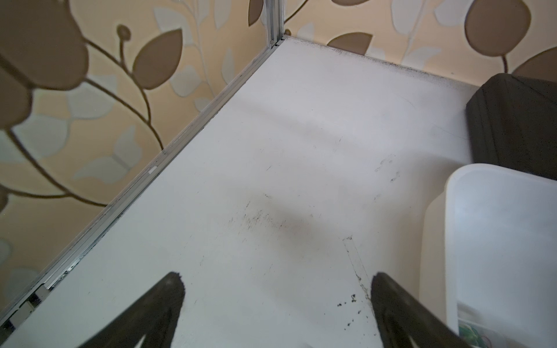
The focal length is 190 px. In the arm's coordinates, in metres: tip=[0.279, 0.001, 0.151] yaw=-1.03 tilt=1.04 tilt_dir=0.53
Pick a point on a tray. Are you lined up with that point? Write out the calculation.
Tray: at (452, 187)
Spot straight below the gripper: (276, 297)
Error right in the picture ≈ 0.179 m
Error up in the picture ≈ 0.087 m
Picture right, in the arm's axes = (cos(yaw), sin(yaw)) = (cos(-1.03), sin(-1.03)) = (0.515, -0.857)
Picture up, in the arm's axes = (-sin(yaw), cos(yaw)) = (0.857, 0.515)
Move = error right · picture right + error up · picture up = 0.179 · (0.515, -0.857) + 0.087 · (0.857, 0.515) = (0.167, -0.109) m
New position = tip + move = (0.279, 0.001) + (0.167, -0.109) = (0.446, -0.108) m
Distance to move = √(0.167² + (-0.109)²) = 0.199 m
Lined up (within 0.02 m)? 0.199 ≥ 0.02, so no
